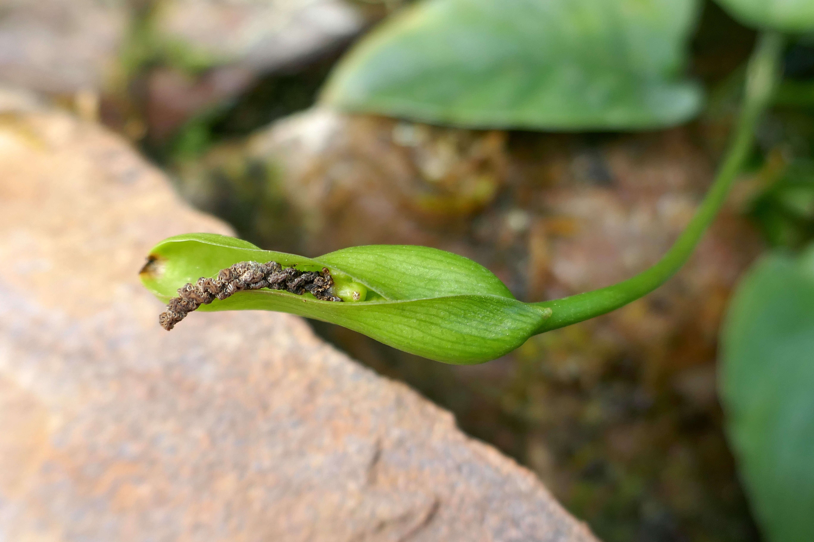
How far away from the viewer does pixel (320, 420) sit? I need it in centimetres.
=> 8.4
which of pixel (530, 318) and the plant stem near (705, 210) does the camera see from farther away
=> plant stem near (705, 210)
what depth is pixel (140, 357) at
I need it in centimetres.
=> 9.0
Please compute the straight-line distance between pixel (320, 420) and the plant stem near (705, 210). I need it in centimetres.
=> 5.5
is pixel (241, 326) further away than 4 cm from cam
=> Yes
